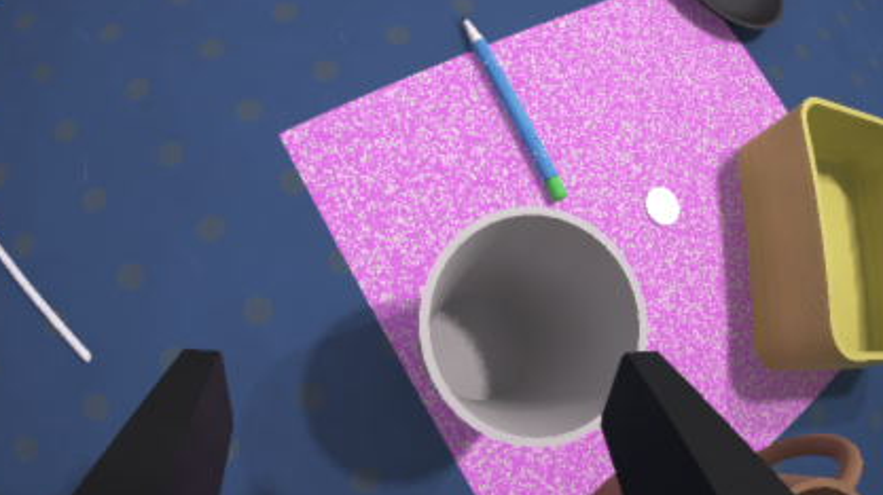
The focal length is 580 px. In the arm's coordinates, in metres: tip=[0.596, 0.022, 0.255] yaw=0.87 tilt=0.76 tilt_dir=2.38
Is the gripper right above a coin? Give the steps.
Coin: pixel (661, 206)
Spot straight below the gripper: (368, 393)
Error right in the picture ≈ 0.152 m
Error up in the picture ≈ 0.093 m
Picture right, in the arm's axes = (cos(yaw), sin(yaw)) = (cos(0.87), sin(0.87)) = (0.645, 0.764)
Picture up, in the arm's axes = (-sin(yaw), cos(yaw)) = (-0.764, 0.645)
Move = error right × picture right + error up × picture up = 0.152 × (0.645, 0.764) + 0.093 × (-0.764, 0.645) = (0.027, 0.176) m
New position = tip + move = (0.596, 0.022) + (0.027, 0.176) = (0.623, 0.198) m
Length of the move = √(0.027² + 0.176²) = 0.178 m
Lined up (within 0.02 m)? 0.178 ≥ 0.02, so no
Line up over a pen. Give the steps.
Pen: pixel (517, 115)
Spot straight below the gripper: (368, 393)
Error right in the picture ≈ 0.072 m
Error up in the picture ≈ 0.135 m
Picture right, in the arm's axes = (cos(yaw), sin(yaw)) = (cos(0.87), sin(0.87)) = (0.645, 0.764)
Picture up, in the arm's axes = (-sin(yaw), cos(yaw)) = (-0.764, 0.645)
Move = error right × picture right + error up × picture up = 0.072 × (0.645, 0.764) + 0.135 × (-0.764, 0.645) = (-0.057, 0.142) m
New position = tip + move = (0.596, 0.022) + (-0.057, 0.142) = (0.539, 0.164) m
Length of the move = √((-0.057)² + 0.142²) = 0.153 m
Already lined up (within 0.02 m)? 0.153 ≥ 0.02, so no
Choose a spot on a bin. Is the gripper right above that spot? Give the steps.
Bin: pixel (860, 242)
Spot straight below the gripper: (368, 393)
Error right in the picture ≈ 0.318 m
Error up in the picture ≈ 0.077 m
Picture right, in the arm's axes = (cos(yaw), sin(yaw)) = (cos(0.87), sin(0.87)) = (0.645, 0.764)
Picture up, in the arm's axes = (-sin(yaw), cos(yaw)) = (-0.764, 0.645)
Move = error right × picture right + error up × picture up = 0.318 × (0.645, 0.764) + 0.077 × (-0.764, 0.645) = (0.146, 0.293) m
New position = tip + move = (0.596, 0.022) + (0.146, 0.293) = (0.742, 0.315) m
Length of the move = √(0.146² + 0.293²) = 0.327 m
Lined up (within 0.02 m)? 0.327 ≥ 0.02, so no
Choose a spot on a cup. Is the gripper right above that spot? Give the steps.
Cup: pixel (530, 324)
Spot straight below the gripper: (368, 393)
Error right in the picture ≈ 0.072 m
Error up in the picture ≈ 0.031 m
Picture right, in the arm's axes = (cos(yaw), sin(yaw)) = (cos(0.87), sin(0.87)) = (0.645, 0.764)
Picture up, in the arm's axes = (-sin(yaw), cos(yaw)) = (-0.764, 0.645)
Move = error right × picture right + error up × picture up = 0.072 × (0.645, 0.764) + 0.031 × (-0.764, 0.645) = (0.023, 0.075) m
New position = tip + move = (0.596, 0.022) + (0.023, 0.075) = (0.619, 0.097) m
Length of the move = √(0.023² + 0.075²) = 0.078 m
Lined up (within 0.02 m)? 0.078 ≥ 0.02, so no
